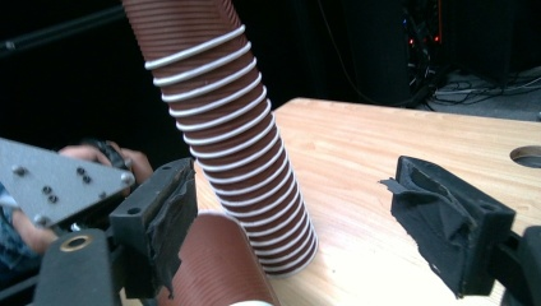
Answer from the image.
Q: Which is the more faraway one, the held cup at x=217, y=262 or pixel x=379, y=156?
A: pixel x=379, y=156
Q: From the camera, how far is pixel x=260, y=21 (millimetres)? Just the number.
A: 1500
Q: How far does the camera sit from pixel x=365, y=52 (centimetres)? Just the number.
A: 159.6
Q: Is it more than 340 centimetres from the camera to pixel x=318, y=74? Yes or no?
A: no
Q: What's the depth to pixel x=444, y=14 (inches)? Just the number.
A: 68.3
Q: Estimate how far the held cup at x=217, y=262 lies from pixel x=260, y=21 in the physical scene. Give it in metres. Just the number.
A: 1.526
